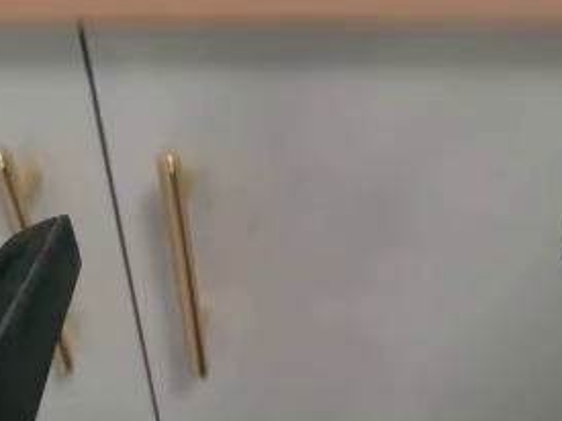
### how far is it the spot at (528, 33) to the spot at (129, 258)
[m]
about 0.225 m

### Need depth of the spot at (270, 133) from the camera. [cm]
about 30.9 cm

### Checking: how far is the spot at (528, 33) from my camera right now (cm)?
about 27.7 cm

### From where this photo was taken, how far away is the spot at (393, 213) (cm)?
about 33.5 cm

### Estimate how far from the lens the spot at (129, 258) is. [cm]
about 35.9 cm

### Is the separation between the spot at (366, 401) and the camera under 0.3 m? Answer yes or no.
no

